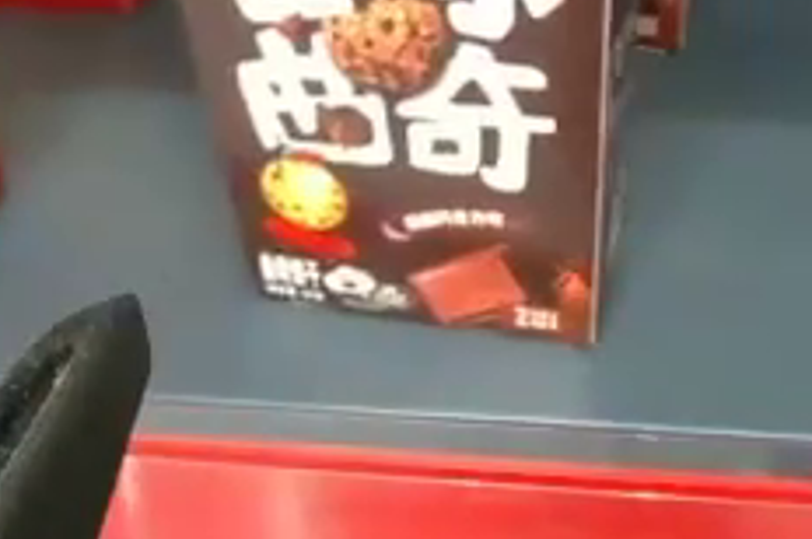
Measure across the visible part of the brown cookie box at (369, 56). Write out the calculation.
Physical size ≈ 8.5 cm
Opposite edges: (194, 56), (621, 56)
Size in pixels = 621 - 194 = 427 px
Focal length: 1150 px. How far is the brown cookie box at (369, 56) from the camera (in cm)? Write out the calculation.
Depth = focal length × physical size / size in pixels = 1150 × 8.5 / 427 = 22.9 cm
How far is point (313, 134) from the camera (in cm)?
23.8
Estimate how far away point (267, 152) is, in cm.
24.4
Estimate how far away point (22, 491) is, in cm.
9.6
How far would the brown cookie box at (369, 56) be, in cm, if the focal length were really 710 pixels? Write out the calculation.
Depth = focal length × physical size / size in pixels = 710 × 8.5 / 427 = 14.1 cm
